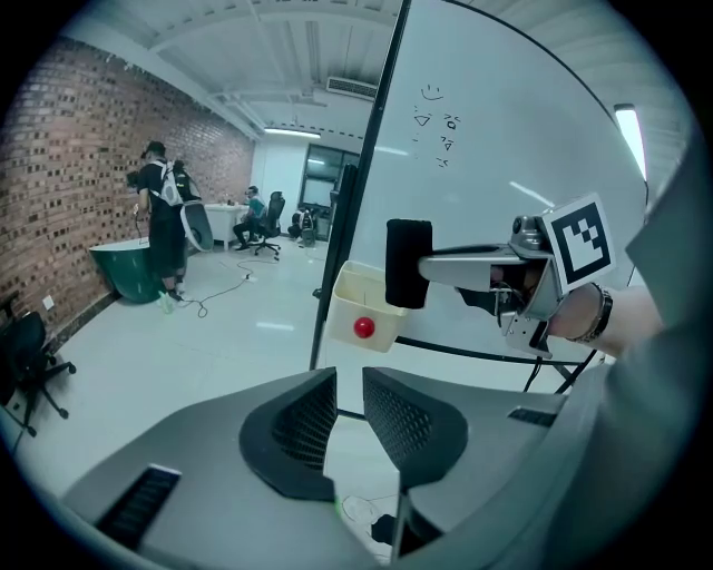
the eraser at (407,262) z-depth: 18.1 centimetres
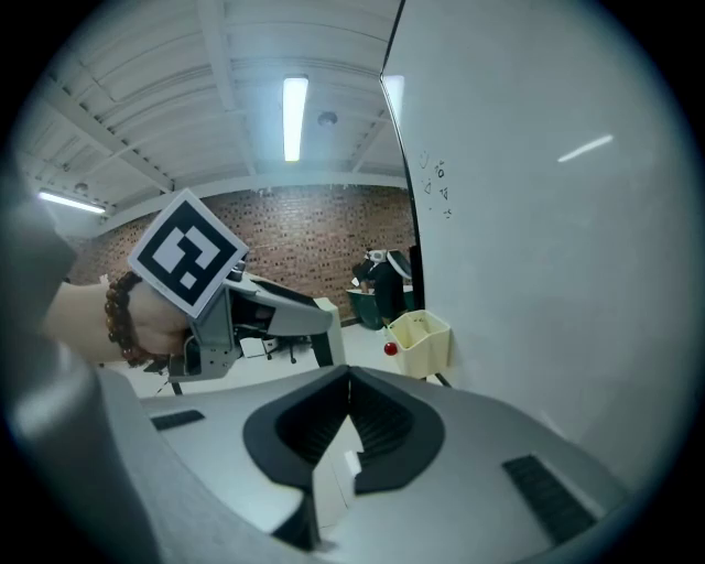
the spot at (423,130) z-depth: 25.8 centimetres
